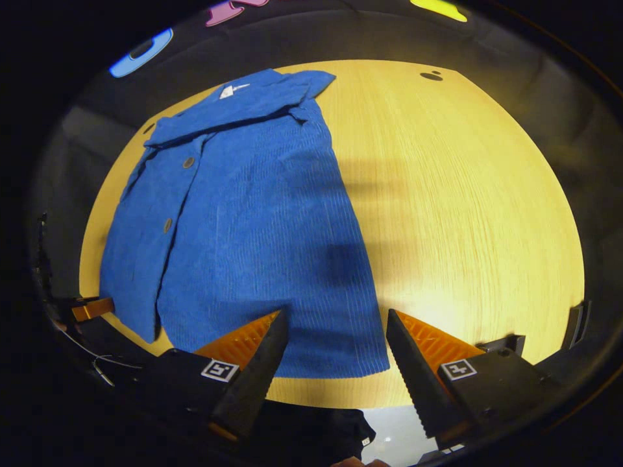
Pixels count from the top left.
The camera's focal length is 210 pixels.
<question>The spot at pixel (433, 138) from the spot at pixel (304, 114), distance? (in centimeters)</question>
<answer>roughly 17.8 cm</answer>
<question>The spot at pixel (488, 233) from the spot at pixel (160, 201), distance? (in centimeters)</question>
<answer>roughly 41.6 cm</answer>
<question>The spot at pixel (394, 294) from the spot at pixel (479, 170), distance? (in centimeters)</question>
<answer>roughly 19.6 cm</answer>
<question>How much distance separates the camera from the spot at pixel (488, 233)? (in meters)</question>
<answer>Close to 0.151 m.</answer>
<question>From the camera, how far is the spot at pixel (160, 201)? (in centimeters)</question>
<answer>Maybe 24.5 cm.</answer>
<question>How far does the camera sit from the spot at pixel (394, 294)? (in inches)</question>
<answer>6.2 in or so.</answer>
